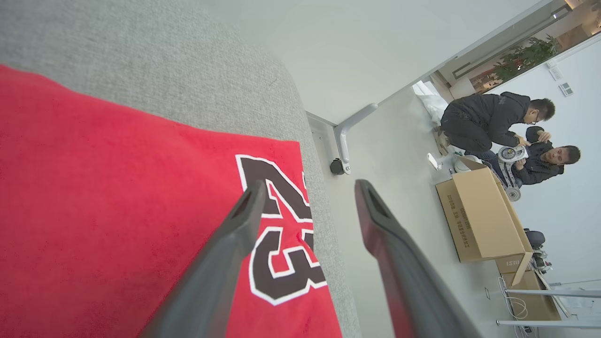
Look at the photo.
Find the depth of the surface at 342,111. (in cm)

82.6 cm.

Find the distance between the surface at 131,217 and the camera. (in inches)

3.6 in.

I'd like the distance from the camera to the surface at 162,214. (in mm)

100 mm.

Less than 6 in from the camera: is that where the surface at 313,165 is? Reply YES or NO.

NO.

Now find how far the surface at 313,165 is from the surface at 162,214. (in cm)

16.5 cm.

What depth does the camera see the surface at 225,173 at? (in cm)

13.5 cm.

